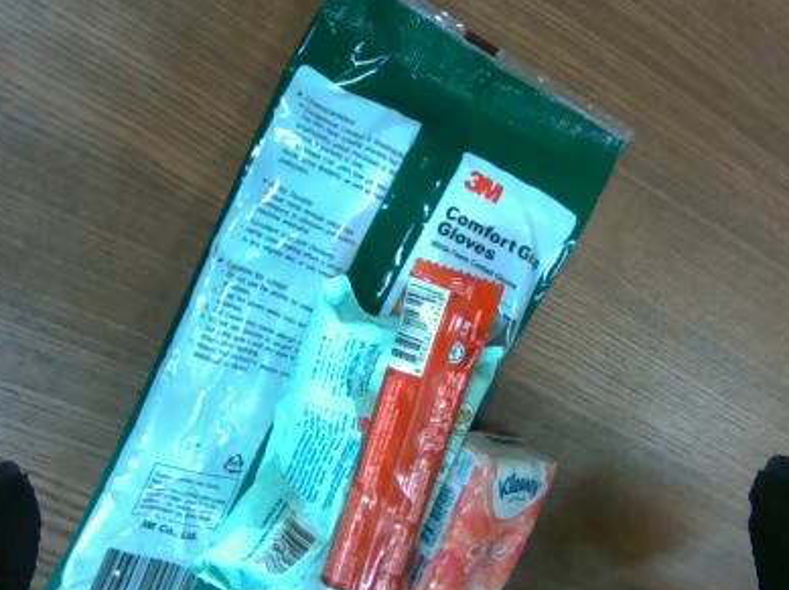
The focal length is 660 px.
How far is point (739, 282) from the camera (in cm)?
32.1
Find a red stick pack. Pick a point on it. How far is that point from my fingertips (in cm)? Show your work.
Where the fingertips would meet: pixel (401, 500), depth ≈ 9.5 cm
Red stick pack: pixel (451, 299), depth ≈ 23.0 cm
Ahead = object depth − fingertip depth = 23.0 − 9.5 = 13.5 cm
Right of the fingertips ≈ 1.6 cm
Down from the fingertips ≈ -2.3 cm
Straight-line distance = √(ahead² + right² + down²) = √(13.5² + 1.6² + (-2.3)²) = 13.8 cm
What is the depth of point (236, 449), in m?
0.251
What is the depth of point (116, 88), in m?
0.239
